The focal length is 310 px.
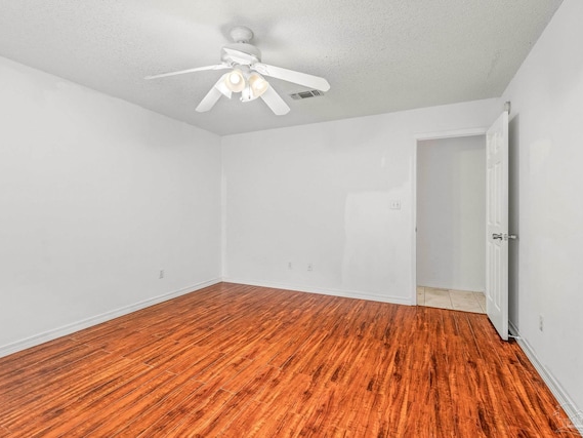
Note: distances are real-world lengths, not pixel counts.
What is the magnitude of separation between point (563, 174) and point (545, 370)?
1343 mm

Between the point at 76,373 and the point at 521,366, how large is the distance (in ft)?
11.0

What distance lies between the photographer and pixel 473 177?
4650 mm

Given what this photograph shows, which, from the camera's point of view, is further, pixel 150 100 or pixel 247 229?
pixel 247 229

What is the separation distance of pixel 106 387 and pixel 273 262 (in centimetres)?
302

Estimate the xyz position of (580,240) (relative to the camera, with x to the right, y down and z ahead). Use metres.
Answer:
(1.59, 0.12, 1.74)

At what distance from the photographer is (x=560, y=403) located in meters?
1.92

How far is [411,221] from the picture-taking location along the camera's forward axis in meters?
4.03

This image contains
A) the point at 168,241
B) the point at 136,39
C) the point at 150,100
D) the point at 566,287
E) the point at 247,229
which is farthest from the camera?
the point at 247,229

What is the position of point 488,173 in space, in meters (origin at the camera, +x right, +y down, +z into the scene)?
(2.16, -0.49, 3.45)

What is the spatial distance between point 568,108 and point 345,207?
2.70 m

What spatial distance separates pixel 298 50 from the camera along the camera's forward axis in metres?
2.44

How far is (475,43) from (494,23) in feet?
0.88

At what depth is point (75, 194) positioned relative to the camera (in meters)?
3.05

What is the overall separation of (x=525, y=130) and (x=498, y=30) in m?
0.89

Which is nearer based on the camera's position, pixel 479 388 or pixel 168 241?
pixel 479 388

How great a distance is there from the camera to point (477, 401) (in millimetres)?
1977

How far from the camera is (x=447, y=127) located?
3.87 m

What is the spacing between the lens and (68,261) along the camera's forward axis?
9.81ft

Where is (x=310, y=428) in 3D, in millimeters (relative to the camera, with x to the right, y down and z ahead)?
(105, 1161, 1712)

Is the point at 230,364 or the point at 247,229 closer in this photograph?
the point at 230,364

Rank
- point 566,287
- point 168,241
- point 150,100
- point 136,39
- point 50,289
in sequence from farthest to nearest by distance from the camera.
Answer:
point 168,241 > point 150,100 > point 50,289 > point 136,39 > point 566,287

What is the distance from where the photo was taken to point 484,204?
4602 mm
